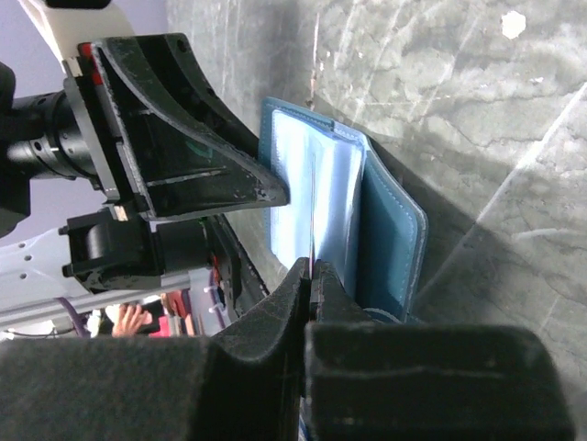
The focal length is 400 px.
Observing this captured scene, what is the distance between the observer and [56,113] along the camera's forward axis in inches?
9.90

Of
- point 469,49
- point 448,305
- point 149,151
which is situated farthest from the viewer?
point 149,151

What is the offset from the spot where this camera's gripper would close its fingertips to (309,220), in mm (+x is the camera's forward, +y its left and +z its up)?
(60, 0, 18)

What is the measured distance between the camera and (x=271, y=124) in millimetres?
224

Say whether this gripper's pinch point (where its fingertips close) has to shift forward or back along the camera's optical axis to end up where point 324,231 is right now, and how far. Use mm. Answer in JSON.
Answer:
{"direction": "forward", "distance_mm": 40}

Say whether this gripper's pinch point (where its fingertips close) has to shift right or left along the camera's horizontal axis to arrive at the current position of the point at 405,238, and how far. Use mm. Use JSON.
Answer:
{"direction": "right", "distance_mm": 35}

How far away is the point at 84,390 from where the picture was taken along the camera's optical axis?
34 mm

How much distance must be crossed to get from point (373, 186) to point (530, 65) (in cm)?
7.9

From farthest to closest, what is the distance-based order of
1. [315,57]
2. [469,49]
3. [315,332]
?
[315,57]
[469,49]
[315,332]

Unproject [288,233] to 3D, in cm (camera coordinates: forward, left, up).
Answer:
(24.0, 0.2, -0.8)

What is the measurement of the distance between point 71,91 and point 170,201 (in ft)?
0.250

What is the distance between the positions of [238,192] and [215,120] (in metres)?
0.047

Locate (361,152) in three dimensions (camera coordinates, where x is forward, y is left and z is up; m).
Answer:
(0.170, -0.030, 0.029)

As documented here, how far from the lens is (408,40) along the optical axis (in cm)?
13.9

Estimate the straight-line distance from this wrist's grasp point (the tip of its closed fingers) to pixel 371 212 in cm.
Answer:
4.0

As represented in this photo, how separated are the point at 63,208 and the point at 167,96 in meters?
0.561

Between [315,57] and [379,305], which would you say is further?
[315,57]

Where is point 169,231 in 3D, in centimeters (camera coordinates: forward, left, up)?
(47.0, 14.0, -1.3)

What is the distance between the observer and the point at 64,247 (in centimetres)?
42.1

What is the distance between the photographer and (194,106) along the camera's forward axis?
0.804 feet

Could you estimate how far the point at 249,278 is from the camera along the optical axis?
1.321 ft

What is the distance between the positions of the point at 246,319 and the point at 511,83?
0.094 m

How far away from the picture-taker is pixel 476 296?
0.128 meters

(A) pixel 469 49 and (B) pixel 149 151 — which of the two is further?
(B) pixel 149 151

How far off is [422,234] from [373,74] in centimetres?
6.9

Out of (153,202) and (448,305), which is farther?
(153,202)

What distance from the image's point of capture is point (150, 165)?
23.7 centimetres
